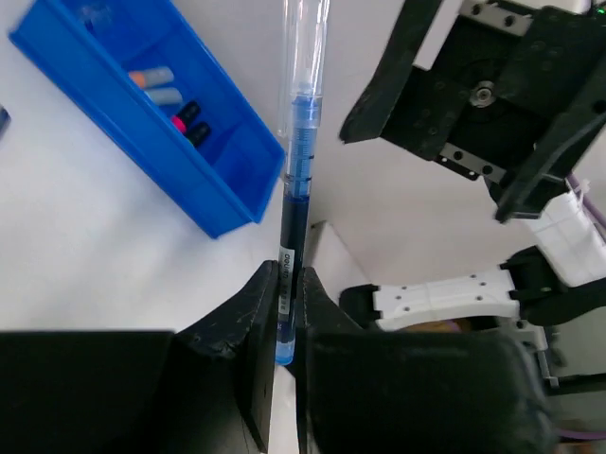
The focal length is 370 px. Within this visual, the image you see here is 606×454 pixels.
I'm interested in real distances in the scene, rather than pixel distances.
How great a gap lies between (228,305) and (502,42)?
0.748 ft

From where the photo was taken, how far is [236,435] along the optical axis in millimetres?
65

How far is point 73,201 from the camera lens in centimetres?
39.2

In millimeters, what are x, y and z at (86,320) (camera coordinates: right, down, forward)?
(-213, 88, 363)

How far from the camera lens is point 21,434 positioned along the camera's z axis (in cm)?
2.9

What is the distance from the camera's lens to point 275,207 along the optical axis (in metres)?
0.73

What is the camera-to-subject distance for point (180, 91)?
59.5cm

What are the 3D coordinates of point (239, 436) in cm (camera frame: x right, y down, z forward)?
(-1.2, 3.8, 6.8)

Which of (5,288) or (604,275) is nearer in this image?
(5,288)

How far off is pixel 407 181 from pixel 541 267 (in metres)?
0.34

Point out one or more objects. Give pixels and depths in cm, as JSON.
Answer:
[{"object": "pink-capped highlighter", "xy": [187, 117], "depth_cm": 56.5}]

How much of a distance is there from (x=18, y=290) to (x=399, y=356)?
1.284 ft

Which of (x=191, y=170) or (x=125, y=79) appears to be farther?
(x=191, y=170)

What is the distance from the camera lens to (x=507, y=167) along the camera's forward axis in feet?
0.76

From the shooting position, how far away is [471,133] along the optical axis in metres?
0.24

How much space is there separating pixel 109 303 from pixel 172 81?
0.37 metres

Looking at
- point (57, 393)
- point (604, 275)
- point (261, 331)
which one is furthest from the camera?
point (604, 275)

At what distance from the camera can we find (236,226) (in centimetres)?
52.4
